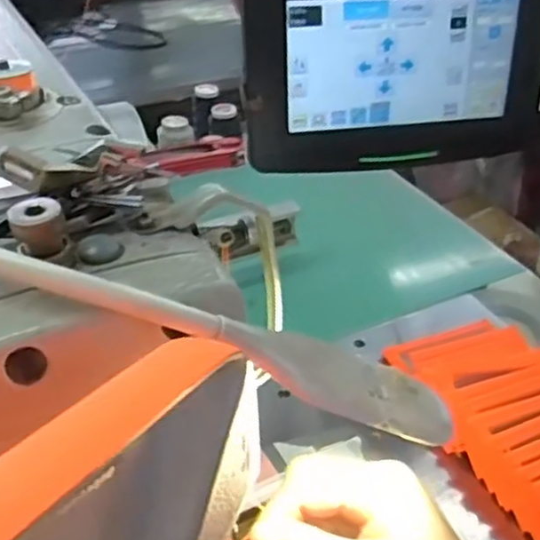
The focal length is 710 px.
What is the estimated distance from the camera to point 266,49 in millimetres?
451

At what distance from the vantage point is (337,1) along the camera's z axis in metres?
0.445

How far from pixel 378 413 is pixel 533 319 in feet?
1.919

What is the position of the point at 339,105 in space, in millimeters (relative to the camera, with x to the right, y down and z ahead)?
(46, -106, 473)

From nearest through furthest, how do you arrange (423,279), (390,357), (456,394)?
(456,394)
(390,357)
(423,279)

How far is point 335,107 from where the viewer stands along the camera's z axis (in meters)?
0.473

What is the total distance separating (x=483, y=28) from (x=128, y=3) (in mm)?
1082

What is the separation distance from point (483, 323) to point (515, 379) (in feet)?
0.303

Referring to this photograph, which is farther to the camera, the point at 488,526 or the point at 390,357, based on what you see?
the point at 390,357

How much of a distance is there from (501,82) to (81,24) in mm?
1100

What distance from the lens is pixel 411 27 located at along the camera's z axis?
0.458 m

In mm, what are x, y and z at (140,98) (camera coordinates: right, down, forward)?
(-238, -315, 1359)

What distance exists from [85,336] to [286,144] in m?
0.283

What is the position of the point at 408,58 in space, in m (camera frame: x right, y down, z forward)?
(0.090, -0.135, 0.467)

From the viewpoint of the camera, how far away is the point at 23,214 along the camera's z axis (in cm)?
22.6

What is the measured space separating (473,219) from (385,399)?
1070mm

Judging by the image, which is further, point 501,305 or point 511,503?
point 501,305

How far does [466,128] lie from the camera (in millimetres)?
500

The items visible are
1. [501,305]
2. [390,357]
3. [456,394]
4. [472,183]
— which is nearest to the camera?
[456,394]

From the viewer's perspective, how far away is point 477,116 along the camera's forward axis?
1.623 ft

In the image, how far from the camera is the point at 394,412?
26.2 cm

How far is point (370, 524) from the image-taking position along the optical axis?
0.986ft

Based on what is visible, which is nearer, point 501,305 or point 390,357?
point 390,357
